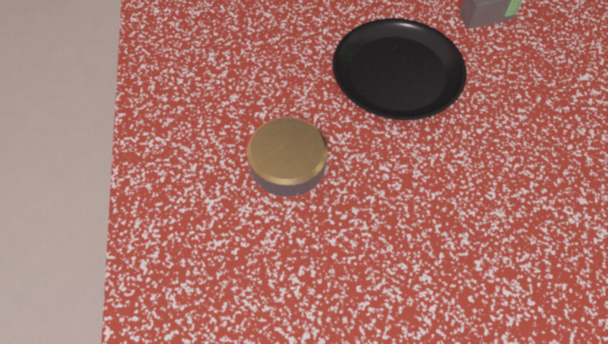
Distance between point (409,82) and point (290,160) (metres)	0.19 m
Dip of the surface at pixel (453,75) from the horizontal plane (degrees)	26°
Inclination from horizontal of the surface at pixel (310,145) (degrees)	0°
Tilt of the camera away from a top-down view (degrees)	31°
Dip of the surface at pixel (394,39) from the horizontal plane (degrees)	3°
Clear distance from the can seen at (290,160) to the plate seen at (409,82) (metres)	0.06 m
